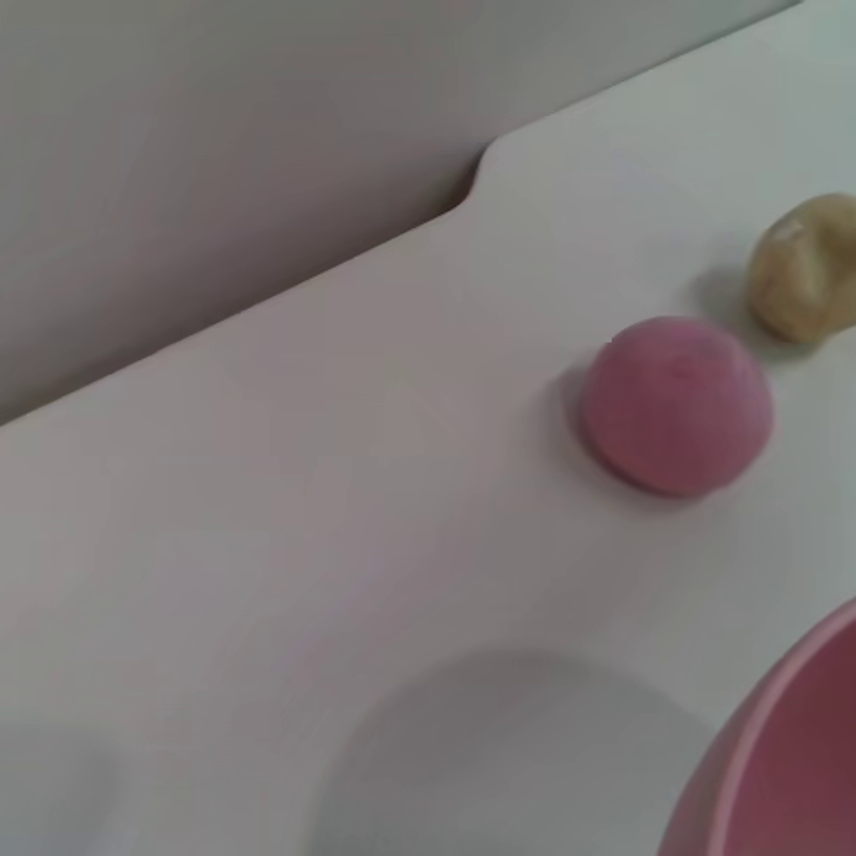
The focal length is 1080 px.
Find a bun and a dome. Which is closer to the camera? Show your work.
Bun: at (830, 264), depth ≈ 43.0 cm
Dome: at (678, 405), depth ≈ 36.2 cm
Compare the depths: 36.2 < 43.0
Closer: dome
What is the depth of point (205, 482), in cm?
34.5
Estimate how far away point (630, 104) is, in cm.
54.0
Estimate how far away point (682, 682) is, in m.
0.34
